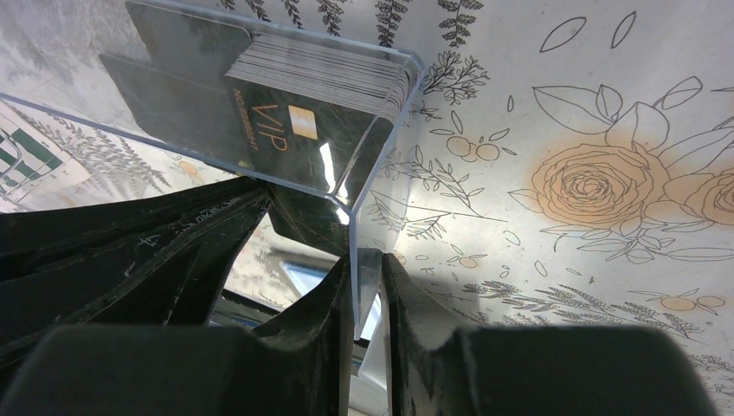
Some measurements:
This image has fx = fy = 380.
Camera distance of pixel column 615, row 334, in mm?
~33 mm
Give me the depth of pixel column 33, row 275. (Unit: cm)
~8.5 cm
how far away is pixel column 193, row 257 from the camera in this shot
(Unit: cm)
~12.2 cm
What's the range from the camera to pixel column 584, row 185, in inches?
~5.1 in
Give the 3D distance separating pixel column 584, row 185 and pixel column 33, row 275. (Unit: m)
~0.161 m
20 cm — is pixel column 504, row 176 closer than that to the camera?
yes
